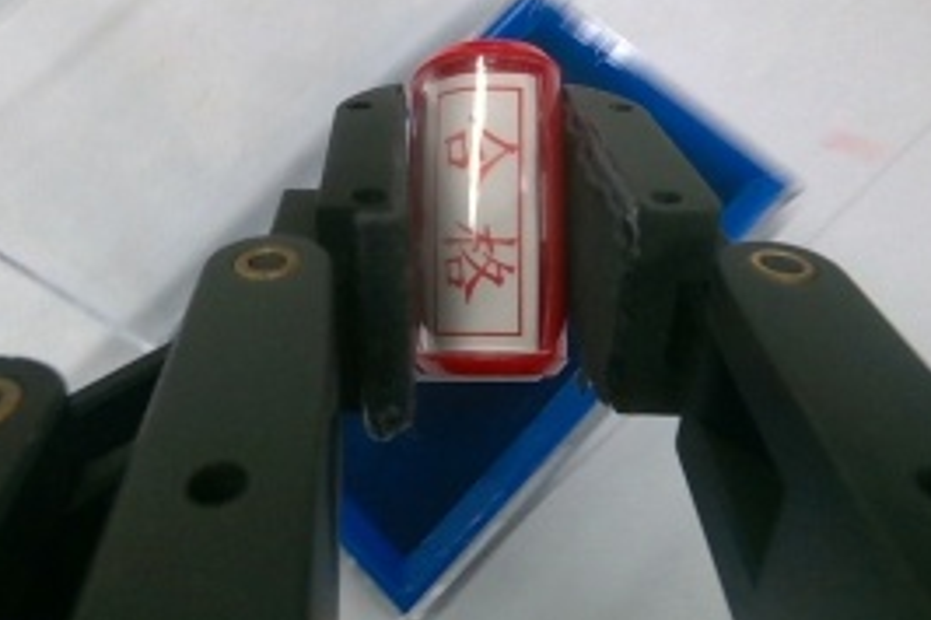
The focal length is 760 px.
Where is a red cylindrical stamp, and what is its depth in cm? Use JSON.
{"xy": [484, 89], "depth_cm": 10.7}
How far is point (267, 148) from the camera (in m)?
0.213
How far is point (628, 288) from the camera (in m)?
0.085
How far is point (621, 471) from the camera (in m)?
0.182
